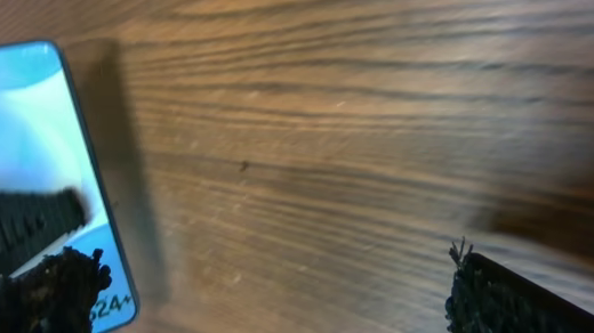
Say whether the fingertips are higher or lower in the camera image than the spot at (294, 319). Higher
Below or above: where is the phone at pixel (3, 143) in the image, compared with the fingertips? Above
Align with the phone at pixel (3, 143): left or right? left
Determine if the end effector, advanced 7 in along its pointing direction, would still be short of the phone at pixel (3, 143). No
